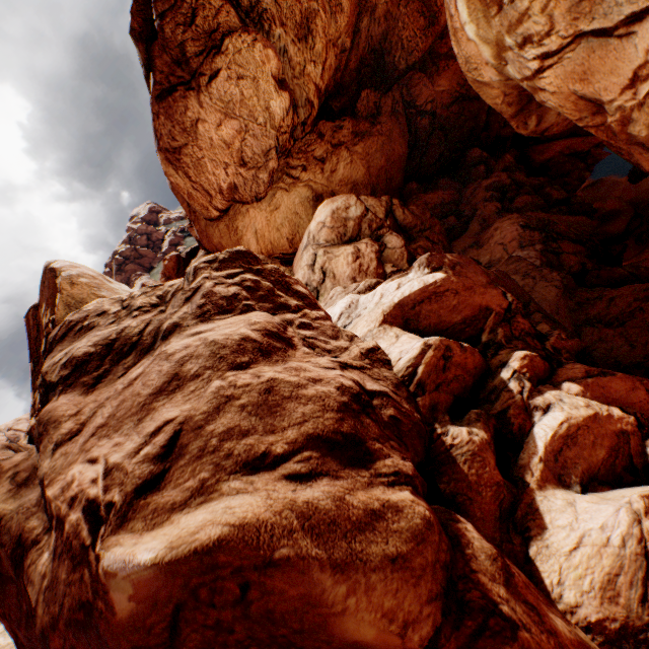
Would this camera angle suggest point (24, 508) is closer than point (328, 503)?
No

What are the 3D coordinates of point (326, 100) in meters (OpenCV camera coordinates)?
(0.14, -20.66, 29.98)

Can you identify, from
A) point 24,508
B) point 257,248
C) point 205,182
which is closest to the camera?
point 24,508

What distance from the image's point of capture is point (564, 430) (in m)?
9.77

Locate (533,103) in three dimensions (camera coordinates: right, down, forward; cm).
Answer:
(971, -1023, 1505)

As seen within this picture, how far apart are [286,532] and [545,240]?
2629 centimetres

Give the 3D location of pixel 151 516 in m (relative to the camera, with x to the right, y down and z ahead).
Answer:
(-3.57, 3.97, 6.70)

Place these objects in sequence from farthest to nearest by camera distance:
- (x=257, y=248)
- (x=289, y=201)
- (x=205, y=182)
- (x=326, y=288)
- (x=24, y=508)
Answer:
(x=257, y=248), (x=289, y=201), (x=205, y=182), (x=326, y=288), (x=24, y=508)

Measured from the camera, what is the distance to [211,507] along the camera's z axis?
6.47 meters

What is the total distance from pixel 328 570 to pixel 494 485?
5926mm

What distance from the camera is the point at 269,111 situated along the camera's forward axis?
79.0 feet

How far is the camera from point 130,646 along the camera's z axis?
239 inches

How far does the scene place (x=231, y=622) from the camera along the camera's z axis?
19.0ft

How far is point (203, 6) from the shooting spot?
2114 centimetres

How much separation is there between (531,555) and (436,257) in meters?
10.6

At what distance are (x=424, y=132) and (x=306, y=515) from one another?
121 ft

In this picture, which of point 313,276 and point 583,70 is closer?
point 583,70

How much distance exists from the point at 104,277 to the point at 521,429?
3293 centimetres

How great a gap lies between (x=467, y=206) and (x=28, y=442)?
41.4m

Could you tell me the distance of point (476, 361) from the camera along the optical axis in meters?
11.7

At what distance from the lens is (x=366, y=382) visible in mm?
10305

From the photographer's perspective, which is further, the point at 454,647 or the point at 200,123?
the point at 200,123

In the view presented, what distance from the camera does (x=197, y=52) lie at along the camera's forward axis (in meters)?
22.8
